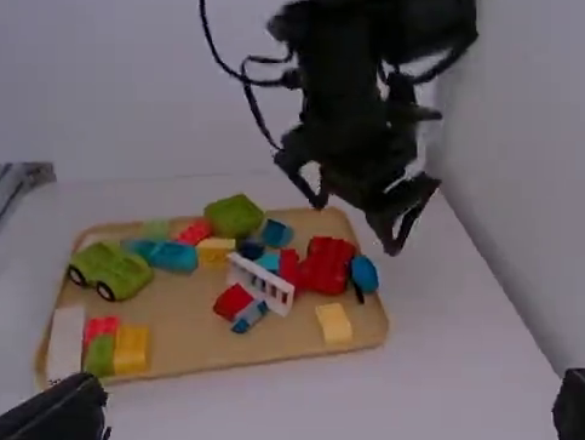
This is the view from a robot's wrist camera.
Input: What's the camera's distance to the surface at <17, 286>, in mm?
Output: Approximately 608 mm.
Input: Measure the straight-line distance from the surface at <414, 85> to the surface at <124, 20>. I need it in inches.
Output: Approximately 17.8 in.
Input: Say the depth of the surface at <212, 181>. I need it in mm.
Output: It's 811 mm away.
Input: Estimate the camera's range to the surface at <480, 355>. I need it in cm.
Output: Around 51.7 cm.
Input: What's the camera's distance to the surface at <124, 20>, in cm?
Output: That's 67.4 cm.
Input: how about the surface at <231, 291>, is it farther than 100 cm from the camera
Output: nope
